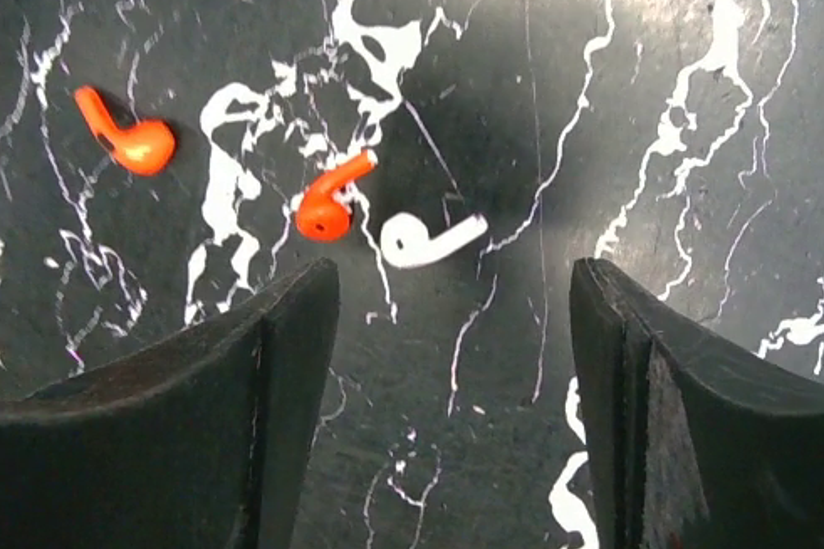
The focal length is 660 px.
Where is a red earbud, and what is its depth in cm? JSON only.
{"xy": [125, 143], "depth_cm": 19.3}
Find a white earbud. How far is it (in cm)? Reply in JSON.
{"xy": [406, 242], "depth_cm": 20.1}
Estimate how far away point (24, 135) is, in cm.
20.6
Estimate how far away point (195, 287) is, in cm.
21.8
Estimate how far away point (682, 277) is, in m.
0.215
